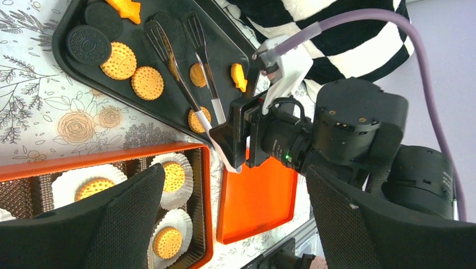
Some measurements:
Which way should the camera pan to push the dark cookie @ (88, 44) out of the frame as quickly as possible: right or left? Right.
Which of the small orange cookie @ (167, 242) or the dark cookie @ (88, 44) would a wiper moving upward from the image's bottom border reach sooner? The small orange cookie.
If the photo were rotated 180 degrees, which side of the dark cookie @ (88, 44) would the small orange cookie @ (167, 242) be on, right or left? Left.
